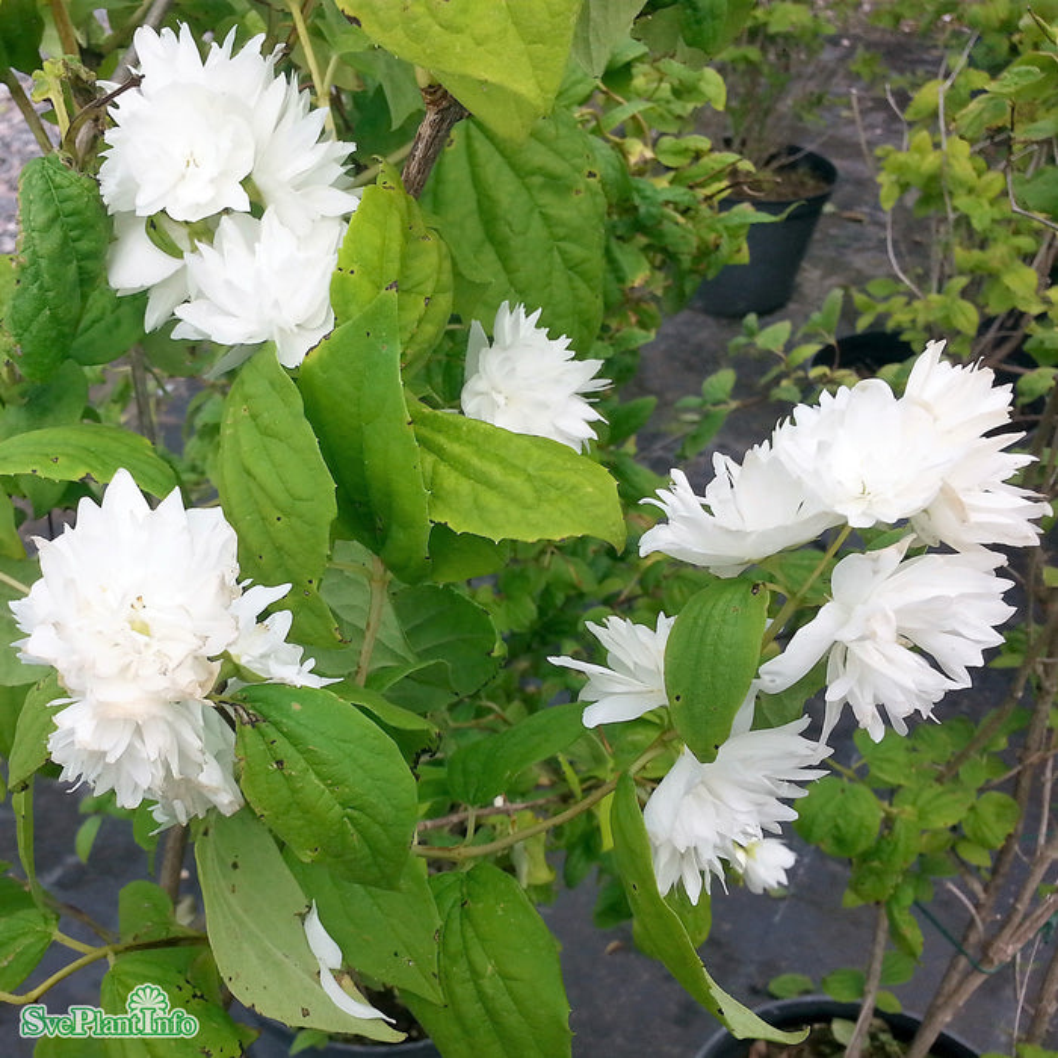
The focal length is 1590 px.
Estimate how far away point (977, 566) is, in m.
0.497
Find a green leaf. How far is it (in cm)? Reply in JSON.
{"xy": [278, 488], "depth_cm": 50.3}
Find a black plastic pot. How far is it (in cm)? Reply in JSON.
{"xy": [334, 1048], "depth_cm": 99.8}
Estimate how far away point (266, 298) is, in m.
0.520
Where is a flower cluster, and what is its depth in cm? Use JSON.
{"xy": [863, 614], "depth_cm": 48.8}
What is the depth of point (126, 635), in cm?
46.1
